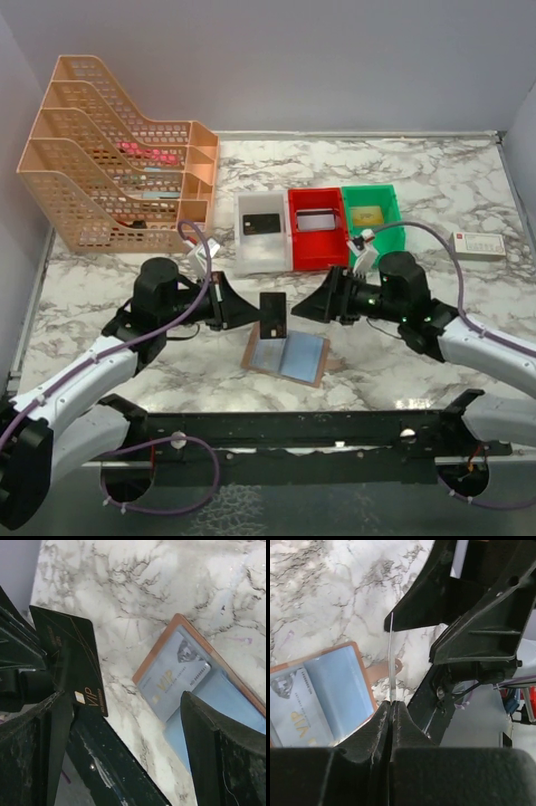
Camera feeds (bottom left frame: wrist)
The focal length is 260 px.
the silver-grey credit card at (176,674) left/right of gripper	right
lateral correction for the black credit card at (72,661)	left
end effector advance needed to reach the black credit card at (72,661) (cm)	4
the silver-grey credit card at (176,674) depth along approach from fingertips (cm)	8
